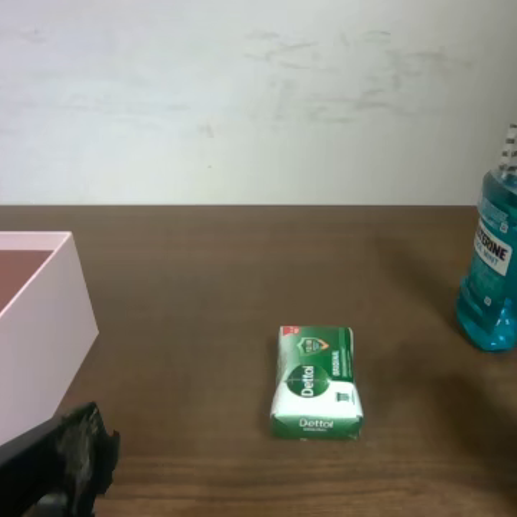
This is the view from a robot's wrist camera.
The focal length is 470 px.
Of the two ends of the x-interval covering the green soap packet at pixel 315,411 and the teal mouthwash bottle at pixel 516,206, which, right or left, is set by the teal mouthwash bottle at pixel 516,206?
right
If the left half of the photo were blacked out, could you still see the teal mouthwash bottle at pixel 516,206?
yes
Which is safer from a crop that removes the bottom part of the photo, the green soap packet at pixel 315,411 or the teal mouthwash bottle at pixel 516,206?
the teal mouthwash bottle
